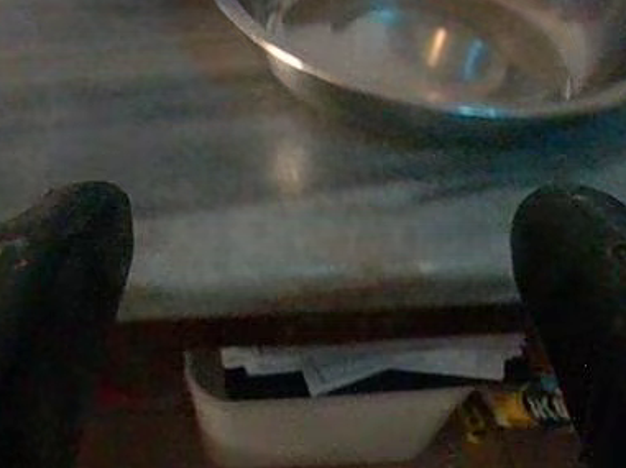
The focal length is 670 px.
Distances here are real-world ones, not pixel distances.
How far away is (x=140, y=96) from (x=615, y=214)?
15.5 centimetres

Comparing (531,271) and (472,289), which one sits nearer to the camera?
(531,271)

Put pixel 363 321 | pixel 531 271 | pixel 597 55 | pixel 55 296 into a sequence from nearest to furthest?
1. pixel 55 296
2. pixel 531 271
3. pixel 363 321
4. pixel 597 55

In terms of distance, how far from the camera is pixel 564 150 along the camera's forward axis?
0.198 m

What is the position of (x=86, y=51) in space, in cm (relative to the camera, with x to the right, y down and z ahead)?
(-7.6, -6.1, 21.5)

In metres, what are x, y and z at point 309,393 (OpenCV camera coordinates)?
(-0.004, 0.172, 0.737)

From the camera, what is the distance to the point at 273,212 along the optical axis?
0.569 feet

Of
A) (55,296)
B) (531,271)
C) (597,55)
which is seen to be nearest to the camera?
(55,296)

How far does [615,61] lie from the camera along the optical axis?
8.26 inches

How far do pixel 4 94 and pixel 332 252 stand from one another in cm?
11.7

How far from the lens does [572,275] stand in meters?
0.083

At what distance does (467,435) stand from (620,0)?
0.759 meters

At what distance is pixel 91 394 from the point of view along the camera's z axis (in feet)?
0.272

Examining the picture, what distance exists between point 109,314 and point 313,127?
0.117 meters

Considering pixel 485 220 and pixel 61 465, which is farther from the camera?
pixel 485 220

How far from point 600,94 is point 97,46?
156 mm

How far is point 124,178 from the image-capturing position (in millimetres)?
180

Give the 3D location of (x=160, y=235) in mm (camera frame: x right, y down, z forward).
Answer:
(-39, 0, 167)

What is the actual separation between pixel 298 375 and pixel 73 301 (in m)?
0.674

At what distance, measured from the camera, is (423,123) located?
17.8 centimetres

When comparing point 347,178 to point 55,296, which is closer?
point 55,296

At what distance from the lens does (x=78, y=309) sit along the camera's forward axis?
0.253ft

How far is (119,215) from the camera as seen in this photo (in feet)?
0.307
